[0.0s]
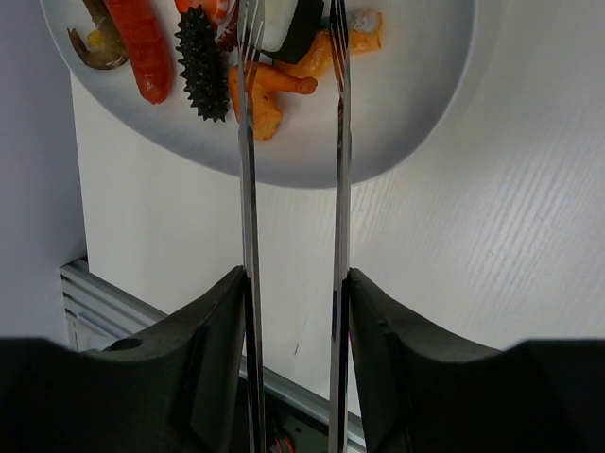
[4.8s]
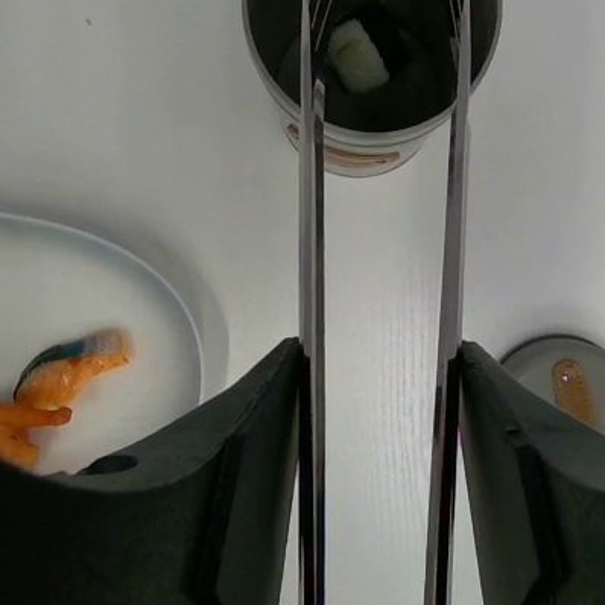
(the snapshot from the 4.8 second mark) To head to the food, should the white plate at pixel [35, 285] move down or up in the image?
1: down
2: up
1
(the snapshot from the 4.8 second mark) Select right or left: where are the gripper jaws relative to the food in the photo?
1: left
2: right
2
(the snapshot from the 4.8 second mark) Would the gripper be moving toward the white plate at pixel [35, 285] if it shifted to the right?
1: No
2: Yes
1
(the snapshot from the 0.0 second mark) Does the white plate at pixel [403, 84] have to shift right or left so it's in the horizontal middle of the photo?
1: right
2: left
2
